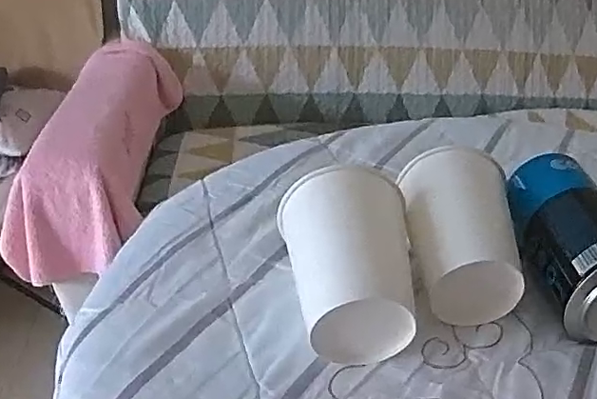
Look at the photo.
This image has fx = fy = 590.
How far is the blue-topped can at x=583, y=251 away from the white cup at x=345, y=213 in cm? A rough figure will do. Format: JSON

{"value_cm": 13}

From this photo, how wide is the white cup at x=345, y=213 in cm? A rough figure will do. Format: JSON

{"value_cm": 6}

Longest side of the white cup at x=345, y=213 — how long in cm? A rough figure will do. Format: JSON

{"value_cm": 10}

